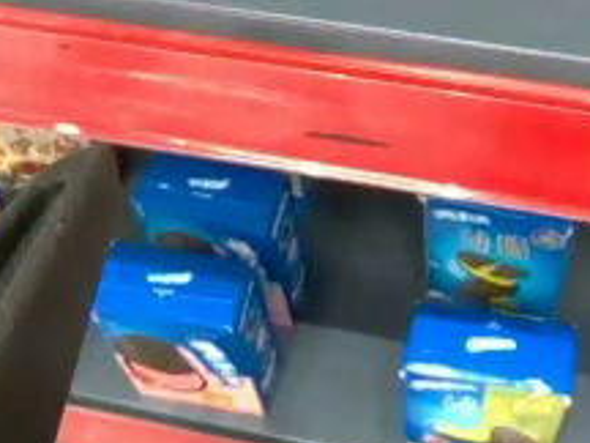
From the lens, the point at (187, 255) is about 56.8 cm away.
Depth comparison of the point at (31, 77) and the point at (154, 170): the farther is the point at (154, 170).
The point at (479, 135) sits 25.4 cm from the camera.
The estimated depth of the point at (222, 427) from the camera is 62.8 cm.
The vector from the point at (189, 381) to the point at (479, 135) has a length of 39.1 cm.
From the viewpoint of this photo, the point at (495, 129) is 25.2 cm away.
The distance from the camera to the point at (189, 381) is 60.2 cm.
